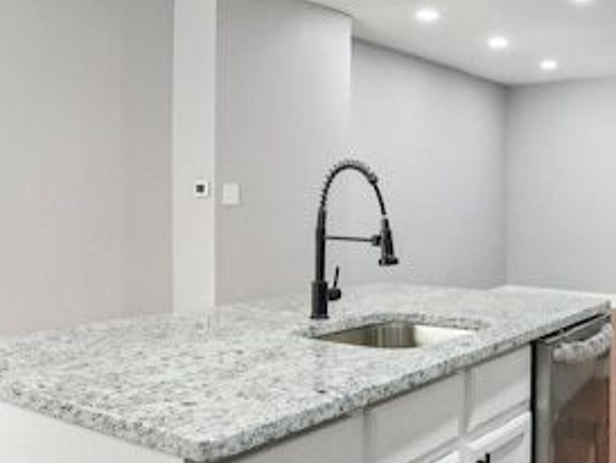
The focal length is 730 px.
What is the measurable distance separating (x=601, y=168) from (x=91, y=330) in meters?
6.88

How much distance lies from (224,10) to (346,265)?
7.66 ft

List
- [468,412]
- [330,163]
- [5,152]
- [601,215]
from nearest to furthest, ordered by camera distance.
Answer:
[468,412] < [5,152] < [330,163] < [601,215]

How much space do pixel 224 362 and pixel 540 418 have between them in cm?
96

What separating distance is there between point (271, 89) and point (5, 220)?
1771 mm

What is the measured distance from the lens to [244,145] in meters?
4.57

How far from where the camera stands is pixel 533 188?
26.6 feet

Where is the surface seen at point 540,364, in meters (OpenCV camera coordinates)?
(0.66, 0.37, 2.01)

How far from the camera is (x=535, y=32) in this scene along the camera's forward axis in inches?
224

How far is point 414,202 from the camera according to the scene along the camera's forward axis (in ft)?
22.5

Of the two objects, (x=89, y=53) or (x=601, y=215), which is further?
(x=601, y=215)

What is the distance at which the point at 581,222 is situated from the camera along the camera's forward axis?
7.78 m

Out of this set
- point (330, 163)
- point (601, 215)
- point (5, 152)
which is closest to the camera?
point (5, 152)

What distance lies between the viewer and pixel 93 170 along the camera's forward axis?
425cm

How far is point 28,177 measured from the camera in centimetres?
398

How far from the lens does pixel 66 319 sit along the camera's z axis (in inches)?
164

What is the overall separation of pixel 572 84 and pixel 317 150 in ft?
13.5

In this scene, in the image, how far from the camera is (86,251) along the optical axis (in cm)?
423

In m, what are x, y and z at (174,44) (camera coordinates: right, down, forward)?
(-0.81, -1.17, 4.60)

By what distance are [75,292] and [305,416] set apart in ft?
10.7

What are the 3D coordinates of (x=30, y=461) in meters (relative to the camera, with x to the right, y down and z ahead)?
(-0.51, 0.42, 1.41)

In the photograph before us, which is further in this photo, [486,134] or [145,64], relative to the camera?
[486,134]
